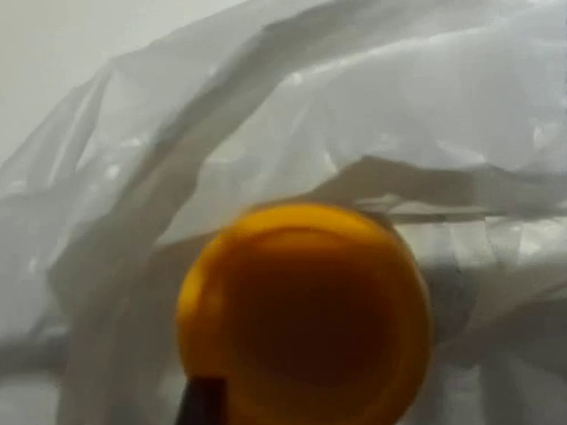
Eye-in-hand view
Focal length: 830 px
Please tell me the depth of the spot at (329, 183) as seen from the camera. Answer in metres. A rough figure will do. approximately 0.15 m
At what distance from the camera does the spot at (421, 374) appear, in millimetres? approximately 153 mm
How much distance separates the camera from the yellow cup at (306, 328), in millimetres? approximately 157 mm
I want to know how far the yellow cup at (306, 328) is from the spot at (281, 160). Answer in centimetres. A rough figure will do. approximately 3 cm
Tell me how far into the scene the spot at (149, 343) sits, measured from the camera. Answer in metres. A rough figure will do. approximately 0.16 m
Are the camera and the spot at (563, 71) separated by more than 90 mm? yes
